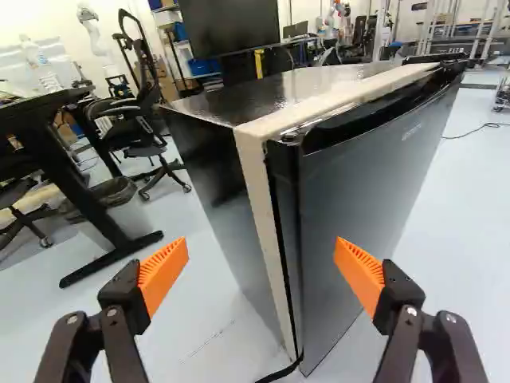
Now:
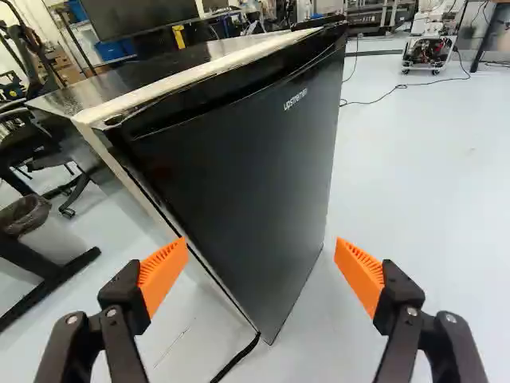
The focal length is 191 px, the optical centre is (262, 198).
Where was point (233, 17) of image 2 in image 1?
[309, 43]
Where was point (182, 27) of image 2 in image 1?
[262, 51]
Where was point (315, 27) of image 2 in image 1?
[433, 62]
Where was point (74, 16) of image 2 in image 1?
[177, 35]
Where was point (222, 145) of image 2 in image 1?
[353, 167]
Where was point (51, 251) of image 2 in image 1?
[127, 226]
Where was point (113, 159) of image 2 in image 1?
[261, 168]
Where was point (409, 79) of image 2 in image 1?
[502, 118]
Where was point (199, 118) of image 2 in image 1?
[348, 140]
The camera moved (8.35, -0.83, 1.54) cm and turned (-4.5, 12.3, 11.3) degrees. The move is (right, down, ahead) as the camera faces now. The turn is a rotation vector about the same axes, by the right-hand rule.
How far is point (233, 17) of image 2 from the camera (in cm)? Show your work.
Same point in image 1: (309, 43)
Lens distortion: small
Without the rotation = (309, 43) rotated by (4.5, -12.3, -11.3) degrees = (235, 16)
Parallax in x = 235 - 233 = 2 px, too small to triangulate
Estimated depth ≈ 537.1 cm
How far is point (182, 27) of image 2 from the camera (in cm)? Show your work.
Same point in image 1: (262, 51)
Lens distortion: small
Without the rotation = (262, 51) rotated by (4.5, -12.3, -11.3) degrees = (185, 26)
Parallax in x = 185 - 182 = 3 px, too small to triangulate
Estimated depth ≈ 339.9 cm
